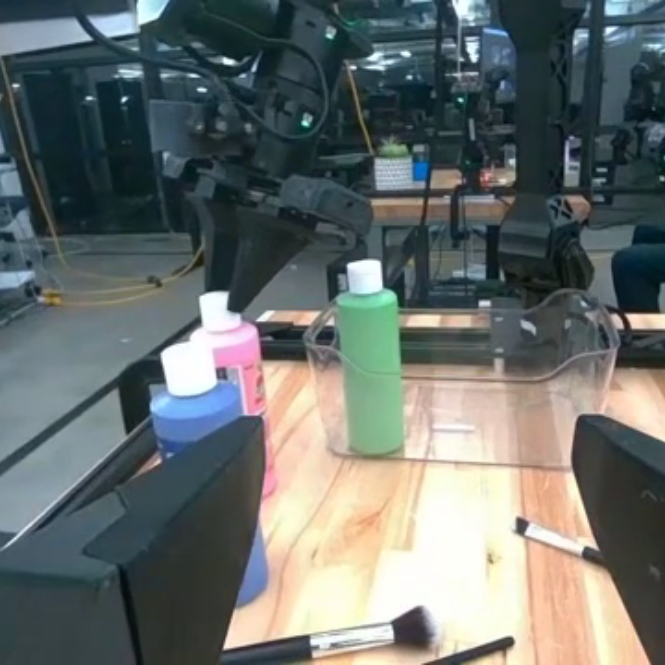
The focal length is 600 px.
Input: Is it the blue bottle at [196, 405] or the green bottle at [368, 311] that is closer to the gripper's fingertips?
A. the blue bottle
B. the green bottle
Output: A. the blue bottle
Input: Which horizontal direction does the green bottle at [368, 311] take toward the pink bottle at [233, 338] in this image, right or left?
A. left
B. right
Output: A. left
